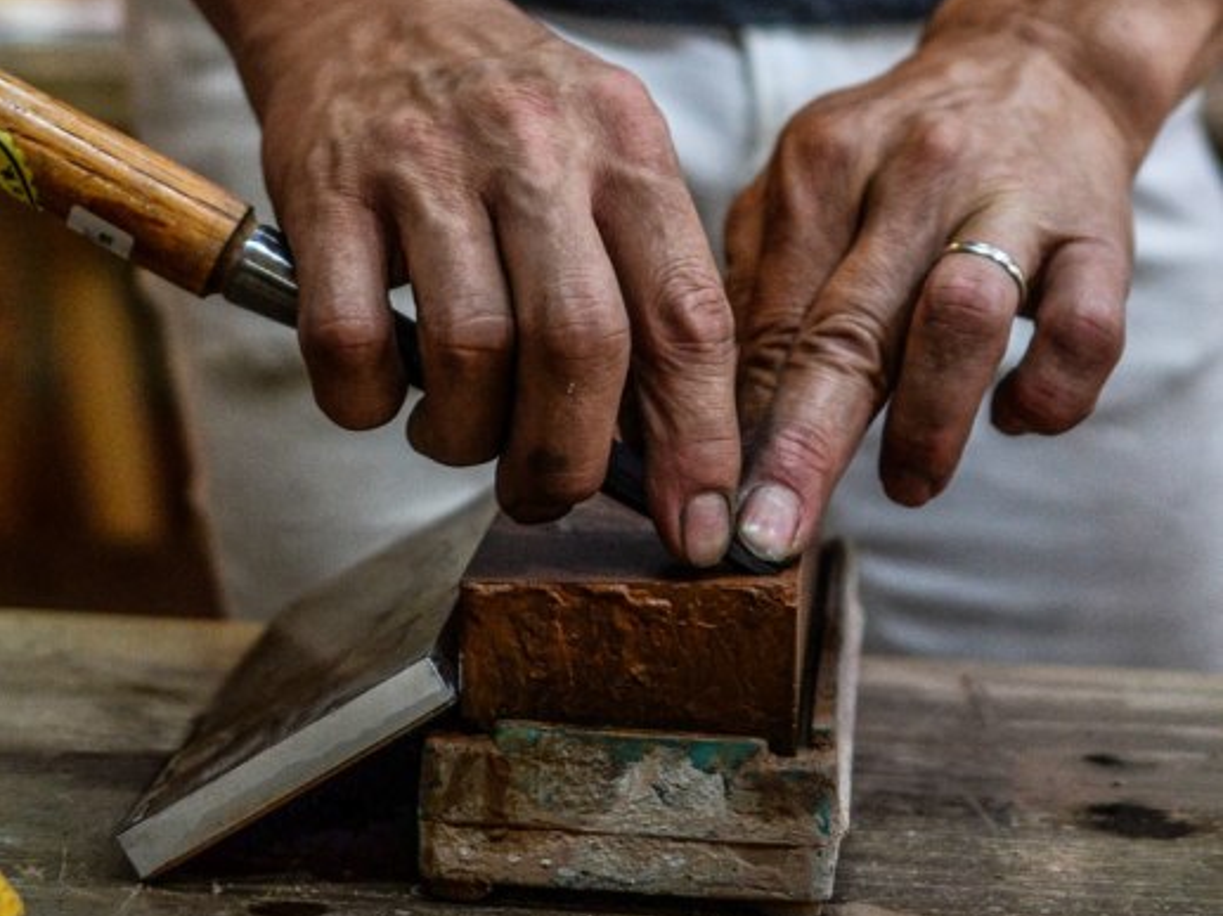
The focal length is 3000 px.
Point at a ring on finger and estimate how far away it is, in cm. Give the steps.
Pixel: (997, 259)
Opposite edges: (949, 242), (1025, 282)
Apparent size = sqrt((1025 - 949)**2 + (282 - 242)**2) = 86 px
Actual size ~ 1.8 cm
Depth = focal length * actual size / apparent size = 3000 * 1.8 / 86 = 62.8 cm
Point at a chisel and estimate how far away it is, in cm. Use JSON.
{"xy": [102, 185], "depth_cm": 60.2}
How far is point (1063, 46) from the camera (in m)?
0.72
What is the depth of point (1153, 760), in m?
0.68
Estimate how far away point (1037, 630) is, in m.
0.89
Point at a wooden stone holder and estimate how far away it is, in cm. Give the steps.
Pixel: (646, 723)
Opposite edges: (429, 737), (850, 723)
Apparent size = sqrt((850 - 429)**2 + (737 - 723)**2) = 421 px
Actual size ~ 8.3 cm
Depth = focal length * actual size / apparent size = 3000 * 8.3 / 421 = 59.1 cm
